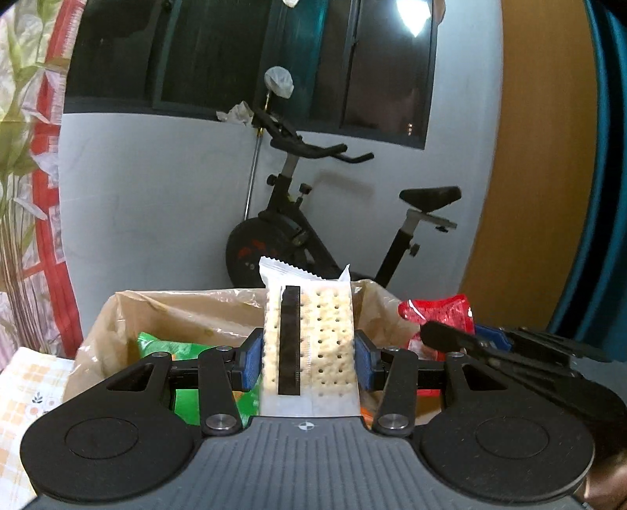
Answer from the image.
- Checking: how far is the spot @ (129, 310) from my camera right now in inches? Number only.
= 9.6
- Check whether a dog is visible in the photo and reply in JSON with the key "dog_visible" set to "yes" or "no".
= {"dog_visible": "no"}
- I wonder if the red packet @ (439, 314) is further away from the camera than point (531, 135). Reply YES or NO.
= NO
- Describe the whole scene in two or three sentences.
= A black and grey gripper holds a clear-wrapped pack of pale crackers in front of a container lined with tan plastic, with colourful packets inside. Behind it, a black exercise bike stands against a white wall beneath a dark window. Patterned fabric hangs on the left, and a brown panel and a curtain are on the right.
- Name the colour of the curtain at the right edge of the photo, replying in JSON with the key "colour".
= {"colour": "teal"}
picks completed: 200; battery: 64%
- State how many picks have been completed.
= 200 picks
